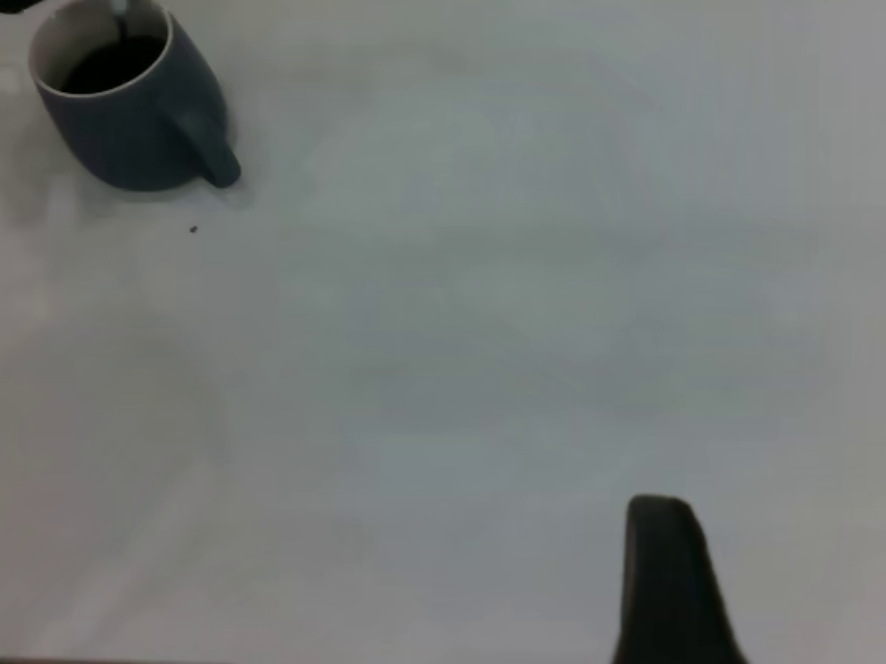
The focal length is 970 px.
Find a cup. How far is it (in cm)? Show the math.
Location: (148, 134)
Edges: (67, 141), (204, 63)
Size in the image = sqrt((204 - 67)^2 + (141 - 63)^2) = 158 px
Physical size: about 9.1 cm
Depth = focal length * physical size / size in the image = 970 * 9.1 / 158 = 55.9 cm
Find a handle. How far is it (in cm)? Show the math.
Location: (219, 166)
Edges: (188, 110), (229, 185)
Size in the image = sqrt((229 - 188)^2 + (185 - 110)^2) = 85 px
Physical size: about 5.2 cm
Depth = focal length * physical size / size in the image = 970 * 5.2 / 85 = 59.3 cm
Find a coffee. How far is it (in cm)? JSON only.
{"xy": [112, 66], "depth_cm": 61.1}
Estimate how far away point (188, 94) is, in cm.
56.2
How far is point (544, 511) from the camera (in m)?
0.487
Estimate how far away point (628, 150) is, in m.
0.594
